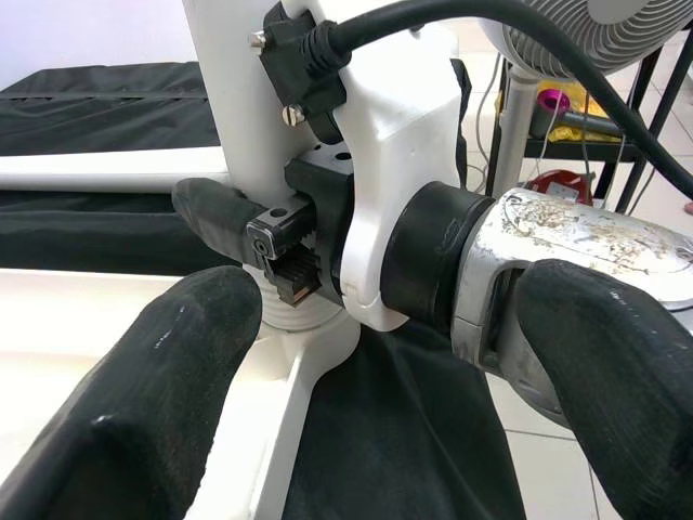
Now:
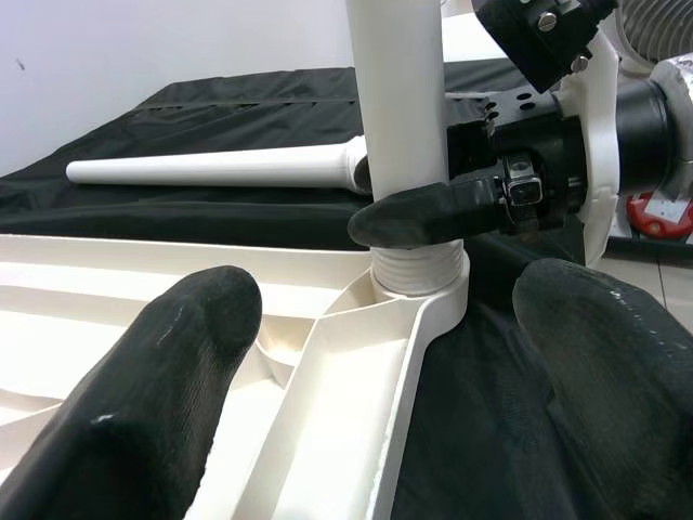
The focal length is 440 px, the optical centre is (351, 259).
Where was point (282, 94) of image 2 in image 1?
[170, 88]
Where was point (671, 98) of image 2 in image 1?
moved
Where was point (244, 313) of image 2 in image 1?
on the gripper
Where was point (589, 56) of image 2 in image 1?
moved
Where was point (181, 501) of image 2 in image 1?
on the gripper
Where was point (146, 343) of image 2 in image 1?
on the gripper
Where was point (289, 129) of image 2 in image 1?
[177, 127]
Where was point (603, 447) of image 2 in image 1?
on the gripper
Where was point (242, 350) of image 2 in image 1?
on the gripper
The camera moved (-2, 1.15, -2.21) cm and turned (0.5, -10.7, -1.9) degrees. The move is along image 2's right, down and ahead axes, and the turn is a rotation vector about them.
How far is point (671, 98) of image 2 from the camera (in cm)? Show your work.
Same point in image 1: it moved, so can't triangulate
Depth ≈ 16.6 cm
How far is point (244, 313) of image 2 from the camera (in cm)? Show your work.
Same point in image 1: it moves with the camera, so can't triangulate
Depth ≈ 9.0 cm
